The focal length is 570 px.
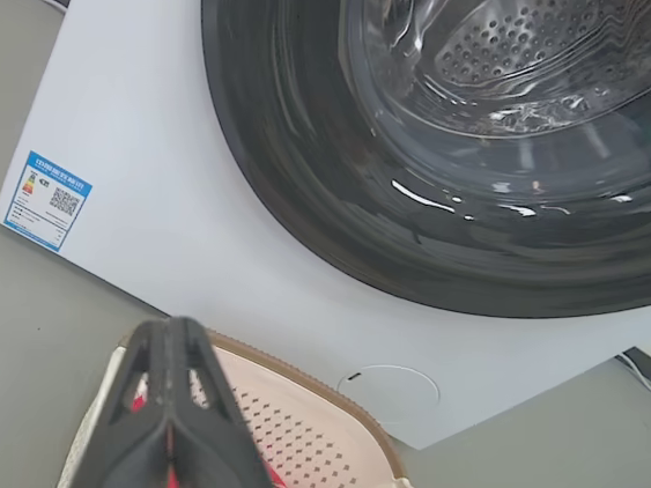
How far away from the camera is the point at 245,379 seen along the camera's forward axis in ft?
1.80

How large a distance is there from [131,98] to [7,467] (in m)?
0.36

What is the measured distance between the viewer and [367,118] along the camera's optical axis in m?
0.52

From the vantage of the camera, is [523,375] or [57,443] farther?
[523,375]

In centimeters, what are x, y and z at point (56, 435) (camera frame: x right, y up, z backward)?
(-25.7, -18.6, -49.9)

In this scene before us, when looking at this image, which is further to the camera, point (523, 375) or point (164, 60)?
point (523, 375)

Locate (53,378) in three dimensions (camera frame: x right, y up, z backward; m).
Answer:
(-0.275, -0.137, -0.533)

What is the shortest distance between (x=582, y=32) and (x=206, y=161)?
324mm

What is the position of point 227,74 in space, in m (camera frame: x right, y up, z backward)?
(-0.082, 0.142, -0.479)

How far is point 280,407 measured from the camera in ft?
1.90

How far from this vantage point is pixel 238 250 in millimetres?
608

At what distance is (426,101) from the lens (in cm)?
54.3

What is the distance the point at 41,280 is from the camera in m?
0.59

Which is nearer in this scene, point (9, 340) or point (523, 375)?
point (9, 340)

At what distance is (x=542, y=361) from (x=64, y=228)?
0.55 meters

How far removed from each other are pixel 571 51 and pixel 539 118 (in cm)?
5.7

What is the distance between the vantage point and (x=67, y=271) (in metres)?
0.63

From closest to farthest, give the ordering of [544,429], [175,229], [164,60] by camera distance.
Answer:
[164,60], [175,229], [544,429]

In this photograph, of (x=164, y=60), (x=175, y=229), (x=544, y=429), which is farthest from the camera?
(x=544, y=429)

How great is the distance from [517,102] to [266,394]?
0.35 m

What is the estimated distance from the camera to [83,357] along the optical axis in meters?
0.57

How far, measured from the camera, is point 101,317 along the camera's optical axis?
623 millimetres

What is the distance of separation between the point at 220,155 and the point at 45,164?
18.9 centimetres
